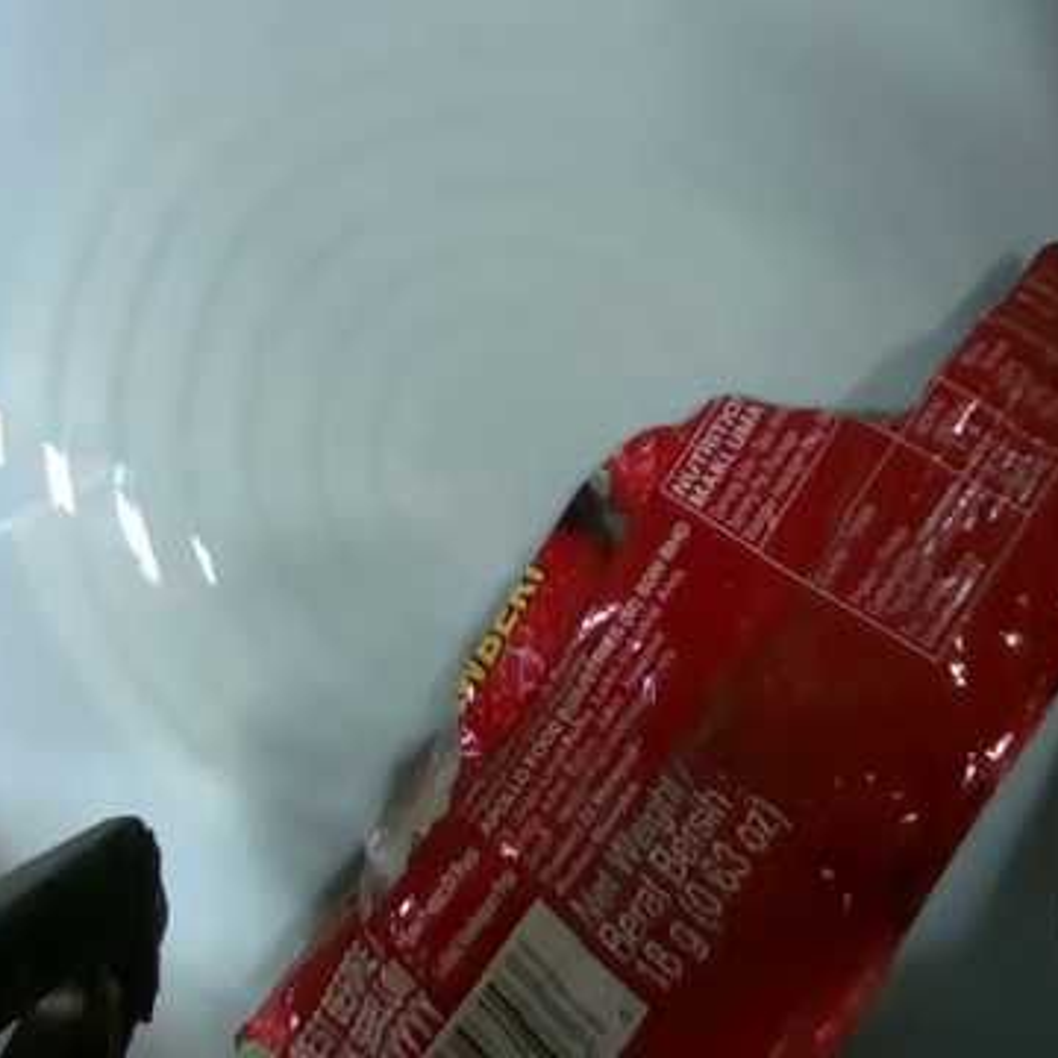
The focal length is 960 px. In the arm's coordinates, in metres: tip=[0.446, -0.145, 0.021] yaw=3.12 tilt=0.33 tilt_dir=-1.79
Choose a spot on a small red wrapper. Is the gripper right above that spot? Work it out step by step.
Small red wrapper: pixel (827, 706)
Going straight down, the gripper lands at: (614, 852)
Gap right in the image ≈ 0.022 m
Gap up in the image ≈ 0.015 m
Image right, in the arm's axes = (cos(yaw), sin(yaw)) = (cos(3.12), sin(3.12)) = (-1.000, 0.022)
Image up, in the arm's axes = (-sin(yaw), cos(yaw)) = (-0.022, -1.000)
Move = gap right * image right + gap up * image up = 0.022 * (-1.000, 0.022) + 0.015 * (-0.022, -1.000) = (-0.022, -0.015) m
Target = tip + move = (0.446, -0.145) + (-0.022, -0.015) = (0.424, -0.160) m
Length of the move = sqrt((-0.022)^2 + (-0.015)^2) = 0.027 m
Lined up (within 0.02 m)? 0.027 >= 0.02, so no
